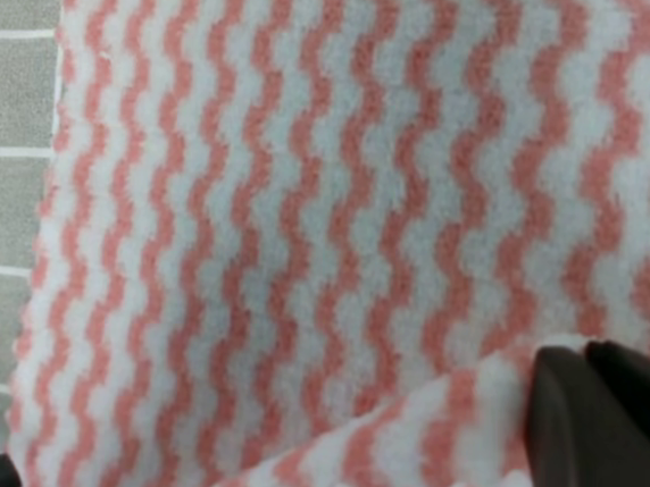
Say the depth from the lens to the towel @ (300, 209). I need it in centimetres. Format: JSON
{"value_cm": 18.1}
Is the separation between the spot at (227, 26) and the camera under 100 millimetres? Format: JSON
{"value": false}
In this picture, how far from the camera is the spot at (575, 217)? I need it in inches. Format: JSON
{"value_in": 6.1}
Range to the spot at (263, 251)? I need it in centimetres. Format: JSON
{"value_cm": 18.5}
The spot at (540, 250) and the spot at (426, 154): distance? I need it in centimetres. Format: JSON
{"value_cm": 3.5}
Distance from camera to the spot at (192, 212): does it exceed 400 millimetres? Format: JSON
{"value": false}
